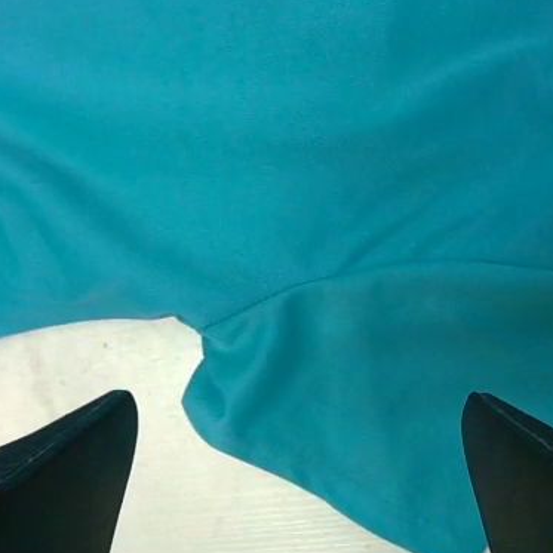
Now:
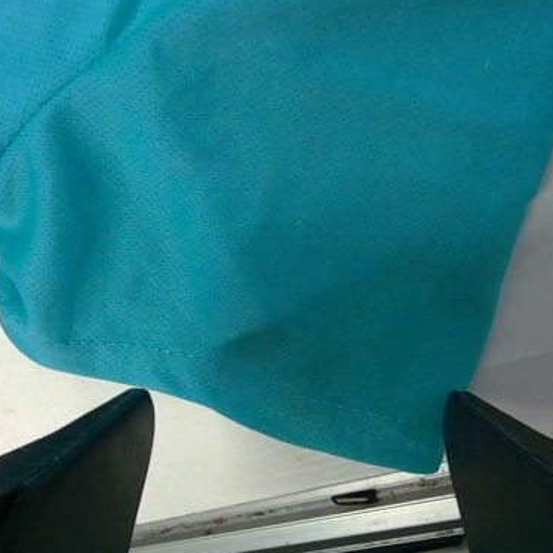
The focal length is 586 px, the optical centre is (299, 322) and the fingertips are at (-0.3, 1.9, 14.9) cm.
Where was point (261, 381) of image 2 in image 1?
[369, 491]
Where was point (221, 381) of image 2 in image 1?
[338, 485]
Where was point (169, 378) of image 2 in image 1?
[300, 474]
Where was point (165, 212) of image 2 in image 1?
[336, 369]
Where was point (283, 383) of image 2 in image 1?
[386, 497]
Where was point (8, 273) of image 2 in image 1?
[215, 382]
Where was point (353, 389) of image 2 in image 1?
[431, 508]
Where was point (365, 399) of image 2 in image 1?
[437, 517]
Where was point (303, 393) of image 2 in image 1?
[397, 505]
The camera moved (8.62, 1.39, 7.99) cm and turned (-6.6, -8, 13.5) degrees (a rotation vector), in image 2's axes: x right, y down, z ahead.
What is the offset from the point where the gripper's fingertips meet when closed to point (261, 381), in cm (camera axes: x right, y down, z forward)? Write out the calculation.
Same point in image 1: (369, 491)
Lens distortion: small
With the camera's turn undone = (369, 491) rotated by (6.6, 8, -13.5) degrees = (481, 394)
Shift in x = 481 - 261 = 220 px
Pixels from centre = 481 - 299 = 182 px
Depth = (focal length · move right - pixels from centre · move ahead) / shift = (586 · 8.62 - 182 · 7.99) / 220 = (5051.32 - 1454.18) / 220 = 3597.14 / 220 = 16.4 cm
Right of the camera = (x - centre x) · depth / focal length = (261 - 299) · 16.4 / 586 = -1.1 cm
Down from the camera = (y - centre y) · depth / focal length = (381 - 322) · 16.4 / 586 = 1.7 cm
From the fingertips = (right, down, depth) - fingertips = (-1.1, 1.7, 16.4) - (-0.3, 1.9, 14.9) = (-0.8, -0.2, 1.5) cm
Between the fingers? maybe
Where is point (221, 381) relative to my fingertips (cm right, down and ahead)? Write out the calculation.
Same point in image 1: (338, 485)
Lens distortion: small
With the camera's turn undone = (338, 485) rotated by (6.6, 8, -13.5) degrees = (448, 395)
Shift in x = 448 - 221 = 227 px
Pixels from centre = 448 - 299 = 149 px
Depth = (focal length · move right - pixels from centre · move ahead) / shift = (586 · 8.62 - 149 · 7.99) / 227 = (5051.32 - 1190.51) / 227 = 3860.81 / 227 = 17.0 cm
Right of the camera = (x - centre x) · depth / focal length = (221 - 299) · 17.0 / 586 = -2.3 cm
Down from the camera = (y - centre y) · depth / focal length = (381 - 322) · 17.0 / 586 = 1.7 cm
From the fingertips = (right, down, depth) - fingertips = (-2.3, 1.7, 17.0) - (-0.3, 1.9, 14.9) = (-2.0, -0.2, 2.1) cm
Between the fingers? maybe
